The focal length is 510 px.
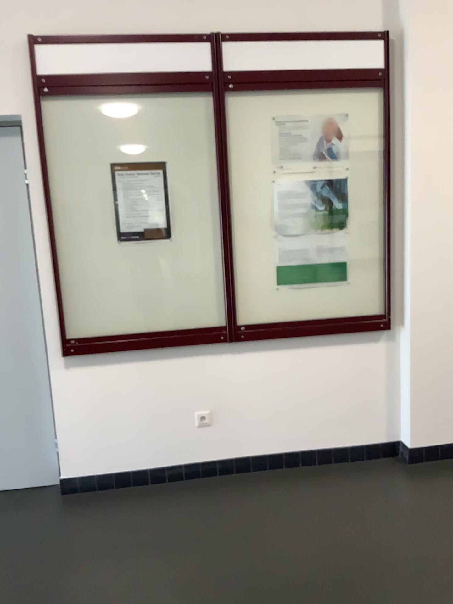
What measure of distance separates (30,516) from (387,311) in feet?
7.28

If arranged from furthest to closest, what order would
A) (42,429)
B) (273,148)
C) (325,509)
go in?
(42,429) > (273,148) > (325,509)

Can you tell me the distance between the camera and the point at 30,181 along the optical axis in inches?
101

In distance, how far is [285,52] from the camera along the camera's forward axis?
2.63m

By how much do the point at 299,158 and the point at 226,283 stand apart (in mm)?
778

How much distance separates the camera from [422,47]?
105 inches

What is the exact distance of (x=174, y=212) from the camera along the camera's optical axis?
269 centimetres

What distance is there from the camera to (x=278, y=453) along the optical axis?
9.80ft

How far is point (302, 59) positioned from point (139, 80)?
85cm

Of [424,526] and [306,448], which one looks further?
[306,448]

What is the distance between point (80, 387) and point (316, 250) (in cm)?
150

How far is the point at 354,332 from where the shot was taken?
292cm

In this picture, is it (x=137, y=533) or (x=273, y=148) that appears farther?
(x=273, y=148)

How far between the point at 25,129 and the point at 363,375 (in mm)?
2261

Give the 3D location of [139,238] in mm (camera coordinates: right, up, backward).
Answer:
(-466, 327, -2686)

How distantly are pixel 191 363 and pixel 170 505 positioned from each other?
2.46 ft

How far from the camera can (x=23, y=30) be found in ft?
8.16

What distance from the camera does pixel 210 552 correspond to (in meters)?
2.27

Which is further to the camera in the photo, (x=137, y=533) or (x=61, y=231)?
(x=61, y=231)

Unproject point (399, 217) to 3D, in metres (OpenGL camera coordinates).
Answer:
(0.95, 0.46, -2.82)

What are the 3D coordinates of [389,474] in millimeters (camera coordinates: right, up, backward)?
(908, -976, -2850)

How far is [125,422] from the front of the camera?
2844 mm

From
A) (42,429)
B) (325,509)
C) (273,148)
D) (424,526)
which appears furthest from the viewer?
(42,429)
